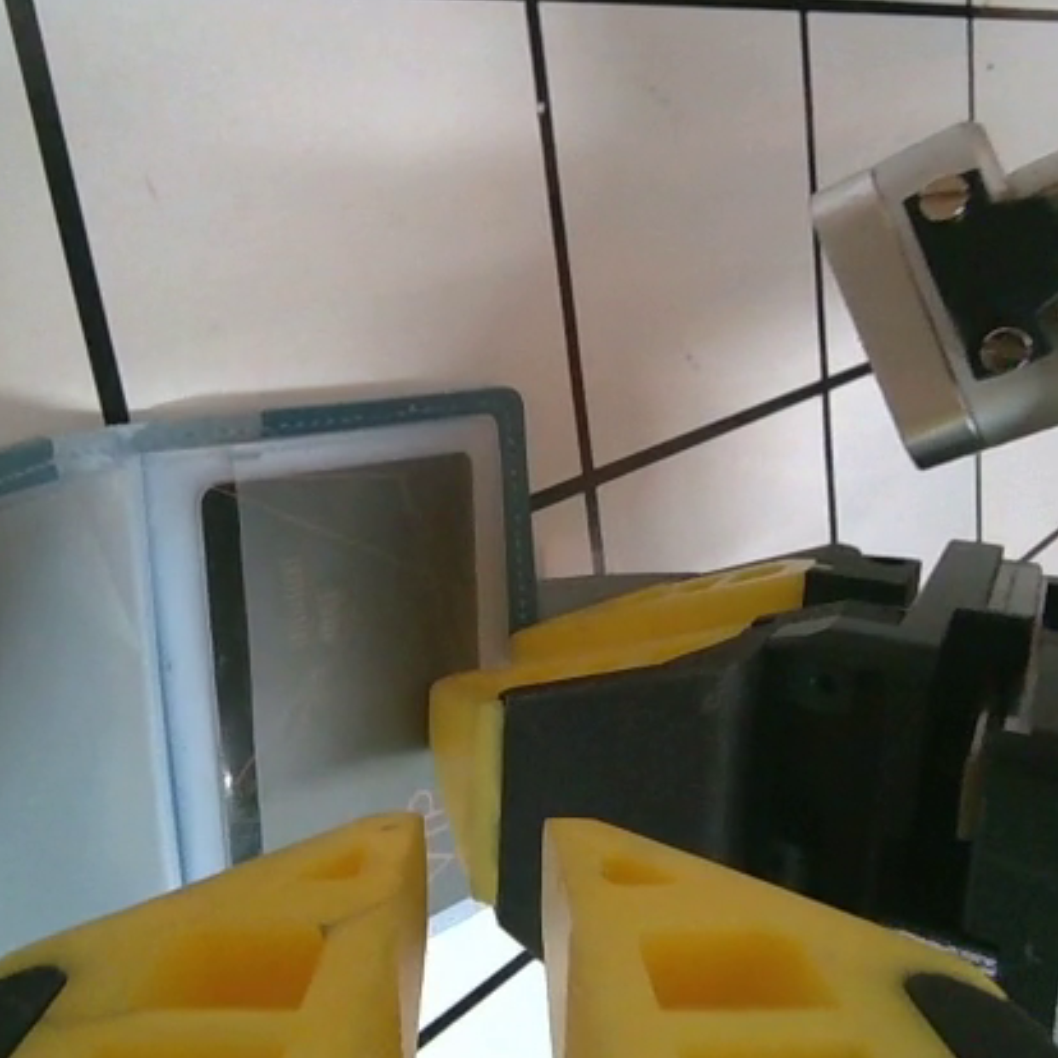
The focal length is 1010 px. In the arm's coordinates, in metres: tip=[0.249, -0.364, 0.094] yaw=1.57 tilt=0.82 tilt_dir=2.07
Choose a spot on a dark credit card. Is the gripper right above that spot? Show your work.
Dark credit card: pixel (351, 619)
Going straight down, the gripper lands at: (108, 679)
Gap right in the picture ≈ 0.044 m
Gap up in the picture ≈ 0.003 m
Picture right, in the arm's axes = (cos(yaw), sin(yaw)) = (cos(1.57), sin(1.57)) = (0.001, 1.000)
Picture up, in the arm's axes = (-sin(yaw), cos(yaw)) = (-1.000, 0.001)
Move = gap right × picture right + gap up × picture up = 0.044 × (0.001, 1.000) + 0.003 × (-1.000, 0.001) = (-0.003, 0.044) m
New position = tip + move = (0.249, -0.364) + (-0.003, 0.044) = (0.246, -0.320) m
Length of the move = √((-0.003)² + 0.044²) = 0.044 m
Lined up (within 0.02 m)? 0.044 ≥ 0.02, so no
